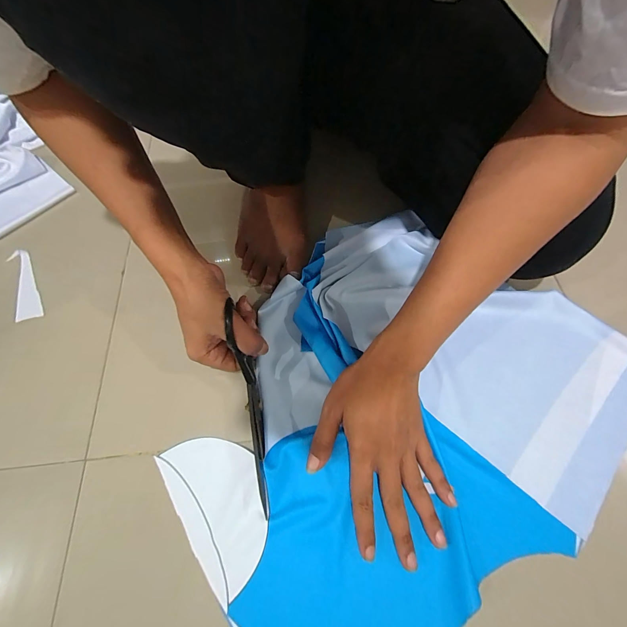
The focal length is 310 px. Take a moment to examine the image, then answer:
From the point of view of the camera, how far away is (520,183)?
0.815ft

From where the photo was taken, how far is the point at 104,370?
38.1 cm

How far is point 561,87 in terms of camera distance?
0.711 feet

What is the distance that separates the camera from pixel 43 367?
381mm

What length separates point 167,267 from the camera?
0.308 m

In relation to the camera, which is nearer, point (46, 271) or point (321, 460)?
point (321, 460)

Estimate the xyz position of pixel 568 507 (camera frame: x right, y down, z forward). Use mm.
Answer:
(250, 190, 297)

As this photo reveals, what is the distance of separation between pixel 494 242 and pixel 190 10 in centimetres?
36.9

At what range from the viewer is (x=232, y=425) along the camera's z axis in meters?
0.345

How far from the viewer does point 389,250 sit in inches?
16.69

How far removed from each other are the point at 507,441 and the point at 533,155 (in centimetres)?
28.2

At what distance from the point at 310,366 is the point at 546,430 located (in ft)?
0.888

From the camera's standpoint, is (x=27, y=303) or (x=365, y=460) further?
(x=27, y=303)

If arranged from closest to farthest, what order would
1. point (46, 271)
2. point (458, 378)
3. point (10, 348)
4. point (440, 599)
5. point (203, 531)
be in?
point (440, 599) → point (203, 531) → point (458, 378) → point (10, 348) → point (46, 271)

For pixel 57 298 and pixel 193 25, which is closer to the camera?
pixel 193 25

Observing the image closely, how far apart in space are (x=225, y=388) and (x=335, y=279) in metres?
0.196

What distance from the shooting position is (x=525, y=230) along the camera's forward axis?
0.836ft

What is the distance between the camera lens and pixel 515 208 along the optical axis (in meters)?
0.252

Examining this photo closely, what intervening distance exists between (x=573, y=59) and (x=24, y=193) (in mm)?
731

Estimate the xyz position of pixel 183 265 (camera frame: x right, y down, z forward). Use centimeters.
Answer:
(-13.0, -4.9, 30.7)

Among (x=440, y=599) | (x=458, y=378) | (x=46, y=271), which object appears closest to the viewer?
(x=440, y=599)

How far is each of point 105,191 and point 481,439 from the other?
464 mm

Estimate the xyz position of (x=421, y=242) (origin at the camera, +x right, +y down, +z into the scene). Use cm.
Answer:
(15.1, -9.9, 42.4)
